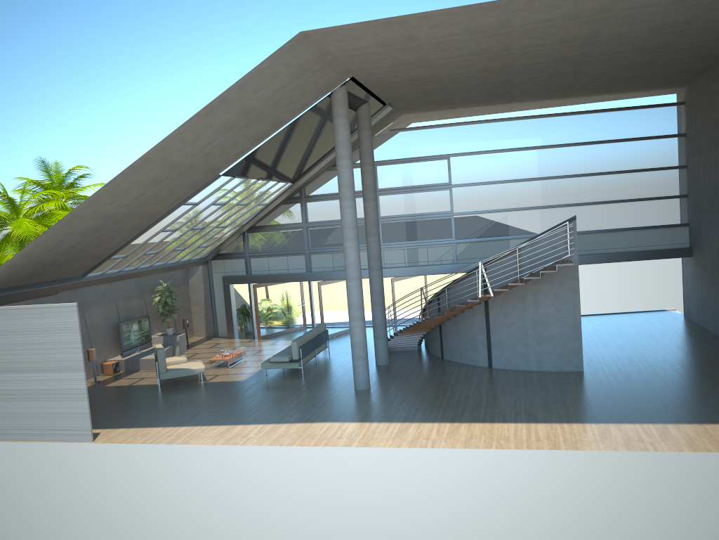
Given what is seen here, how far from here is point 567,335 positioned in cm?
1454

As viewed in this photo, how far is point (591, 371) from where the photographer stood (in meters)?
14.5

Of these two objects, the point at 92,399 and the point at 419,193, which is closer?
the point at 92,399

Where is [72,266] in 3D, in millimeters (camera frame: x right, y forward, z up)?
(-6825, 14815, 92)

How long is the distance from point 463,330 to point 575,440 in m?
5.88

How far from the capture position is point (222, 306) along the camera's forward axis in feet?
75.2

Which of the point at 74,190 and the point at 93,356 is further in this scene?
the point at 74,190

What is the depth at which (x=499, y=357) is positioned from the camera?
50.3 ft

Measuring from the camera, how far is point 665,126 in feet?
62.9

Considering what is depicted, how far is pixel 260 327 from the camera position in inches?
860

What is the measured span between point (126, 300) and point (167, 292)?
128 centimetres

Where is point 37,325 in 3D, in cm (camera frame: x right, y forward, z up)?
(-635, 1227, -109)

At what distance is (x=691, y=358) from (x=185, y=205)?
42.1ft

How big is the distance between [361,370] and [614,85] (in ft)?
35.5

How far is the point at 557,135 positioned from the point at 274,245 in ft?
32.8

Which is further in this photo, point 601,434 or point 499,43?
point 499,43

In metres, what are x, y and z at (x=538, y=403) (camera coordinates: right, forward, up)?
(3.58, 12.43, -2.67)

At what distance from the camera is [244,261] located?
877 inches

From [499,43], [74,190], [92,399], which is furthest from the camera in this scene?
[74,190]

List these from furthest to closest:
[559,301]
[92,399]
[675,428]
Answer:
[92,399] → [559,301] → [675,428]

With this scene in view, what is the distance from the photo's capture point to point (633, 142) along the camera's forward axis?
19285 millimetres

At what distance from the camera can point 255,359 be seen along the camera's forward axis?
18679 millimetres

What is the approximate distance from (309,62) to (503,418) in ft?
25.1
